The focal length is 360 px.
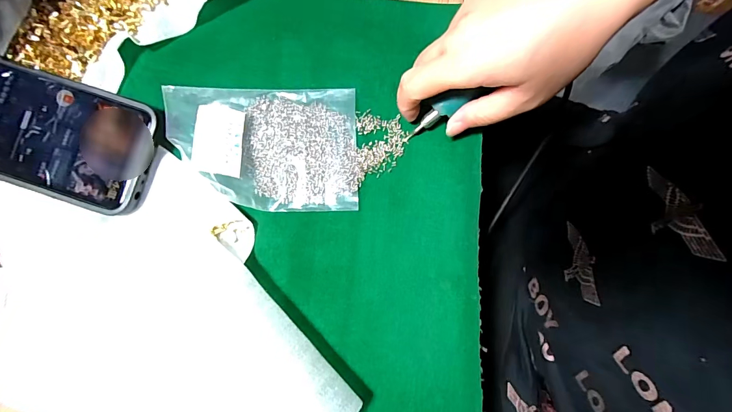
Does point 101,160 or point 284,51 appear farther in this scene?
point 284,51

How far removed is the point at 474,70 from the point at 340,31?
0.129 meters

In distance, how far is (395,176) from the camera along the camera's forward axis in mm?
265

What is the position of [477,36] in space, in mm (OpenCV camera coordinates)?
(62, -95, 203)

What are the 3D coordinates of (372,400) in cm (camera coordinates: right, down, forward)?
(0.4, 12.8, 23.8)

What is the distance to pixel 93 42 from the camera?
27.1 cm

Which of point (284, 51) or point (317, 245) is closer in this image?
point (317, 245)

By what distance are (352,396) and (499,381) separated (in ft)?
0.656

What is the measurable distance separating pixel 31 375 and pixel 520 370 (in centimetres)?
37.3

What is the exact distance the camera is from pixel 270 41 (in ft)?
0.928

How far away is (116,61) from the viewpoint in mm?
272

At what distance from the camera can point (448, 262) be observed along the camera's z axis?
0.252m

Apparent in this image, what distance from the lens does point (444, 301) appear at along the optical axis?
0.813 feet

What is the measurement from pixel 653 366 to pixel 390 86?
230 mm

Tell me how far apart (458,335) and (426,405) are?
49 millimetres

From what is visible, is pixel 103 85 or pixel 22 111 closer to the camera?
pixel 22 111

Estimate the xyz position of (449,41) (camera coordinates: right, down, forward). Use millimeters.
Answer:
(49, -96, 211)

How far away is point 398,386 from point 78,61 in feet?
1.076

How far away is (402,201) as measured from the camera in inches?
10.33

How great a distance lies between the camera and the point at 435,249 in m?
0.255

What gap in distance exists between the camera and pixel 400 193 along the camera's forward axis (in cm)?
26.4
